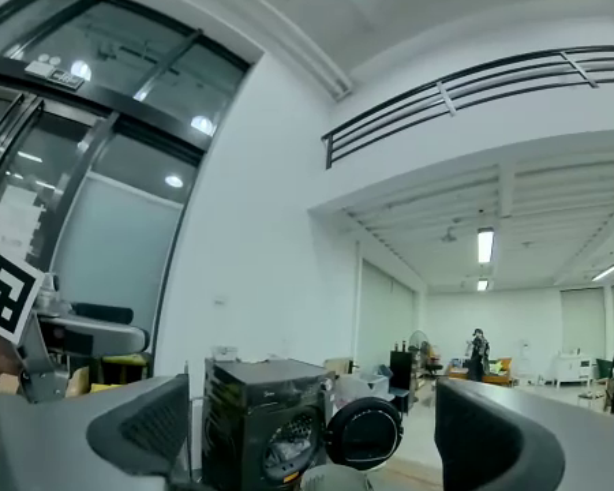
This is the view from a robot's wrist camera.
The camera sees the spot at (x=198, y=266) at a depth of 5 ft.
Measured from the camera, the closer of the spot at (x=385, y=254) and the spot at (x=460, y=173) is the spot at (x=460, y=173).
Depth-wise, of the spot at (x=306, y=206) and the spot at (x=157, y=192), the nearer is the spot at (x=157, y=192).
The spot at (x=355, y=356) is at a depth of 8 ft.
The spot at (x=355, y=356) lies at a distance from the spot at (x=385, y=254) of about 7 ft.
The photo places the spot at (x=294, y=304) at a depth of 7 ft.
